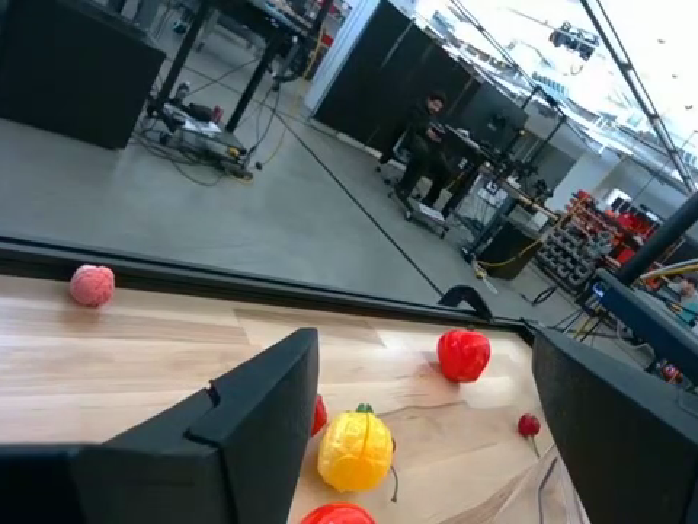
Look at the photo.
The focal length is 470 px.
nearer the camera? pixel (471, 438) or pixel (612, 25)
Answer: Pixel (471, 438)
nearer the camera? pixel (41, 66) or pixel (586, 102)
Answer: Pixel (41, 66)
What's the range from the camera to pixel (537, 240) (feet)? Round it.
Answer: 13ft
